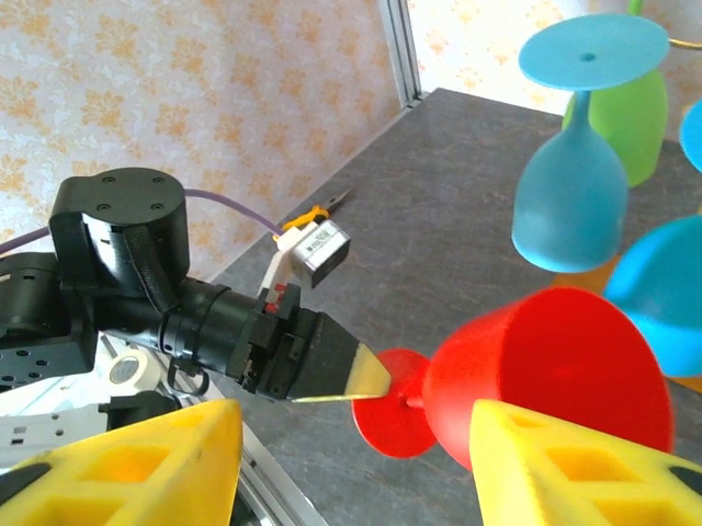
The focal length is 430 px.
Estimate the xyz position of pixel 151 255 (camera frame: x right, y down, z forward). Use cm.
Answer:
(-11.4, -0.2, 23.9)

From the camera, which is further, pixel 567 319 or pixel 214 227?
pixel 214 227

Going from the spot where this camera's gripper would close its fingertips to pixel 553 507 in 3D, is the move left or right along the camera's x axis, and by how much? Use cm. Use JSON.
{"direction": "right", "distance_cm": 2.6}

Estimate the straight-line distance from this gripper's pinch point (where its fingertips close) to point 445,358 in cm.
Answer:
10.9

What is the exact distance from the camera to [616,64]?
0.231 m

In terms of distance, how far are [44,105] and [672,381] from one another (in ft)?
2.551

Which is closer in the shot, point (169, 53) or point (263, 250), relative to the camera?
point (169, 53)

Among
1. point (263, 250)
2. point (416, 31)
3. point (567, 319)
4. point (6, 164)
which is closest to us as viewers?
point (567, 319)

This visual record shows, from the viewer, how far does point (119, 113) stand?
22.86 inches

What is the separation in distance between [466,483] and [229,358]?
0.963 ft

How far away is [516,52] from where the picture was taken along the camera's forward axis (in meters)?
0.719

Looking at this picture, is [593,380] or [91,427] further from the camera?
[91,427]

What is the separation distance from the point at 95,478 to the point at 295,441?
47.3cm

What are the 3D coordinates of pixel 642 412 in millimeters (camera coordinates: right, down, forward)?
(119, 64, 176)

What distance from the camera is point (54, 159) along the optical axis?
1.813ft

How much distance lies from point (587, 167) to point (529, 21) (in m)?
0.508

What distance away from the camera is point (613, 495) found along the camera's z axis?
5.8 centimetres

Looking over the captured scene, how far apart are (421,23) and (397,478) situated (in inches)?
30.68

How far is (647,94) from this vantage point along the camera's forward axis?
0.330 meters

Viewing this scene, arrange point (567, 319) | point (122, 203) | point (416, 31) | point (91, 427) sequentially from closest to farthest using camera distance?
point (567, 319) < point (122, 203) < point (91, 427) < point (416, 31)

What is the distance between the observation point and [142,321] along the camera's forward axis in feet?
0.914

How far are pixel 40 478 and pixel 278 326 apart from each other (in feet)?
0.674

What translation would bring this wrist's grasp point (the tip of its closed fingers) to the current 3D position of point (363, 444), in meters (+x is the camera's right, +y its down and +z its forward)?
(0.009, 0.173, 0.386)

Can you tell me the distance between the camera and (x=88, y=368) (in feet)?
0.899

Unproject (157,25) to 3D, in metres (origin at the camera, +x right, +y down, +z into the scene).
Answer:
(-0.265, -0.313, 0.568)

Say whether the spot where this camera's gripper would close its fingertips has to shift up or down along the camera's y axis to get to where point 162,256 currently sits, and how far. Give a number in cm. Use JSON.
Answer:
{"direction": "up", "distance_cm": 3.7}

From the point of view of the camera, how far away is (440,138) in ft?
2.579
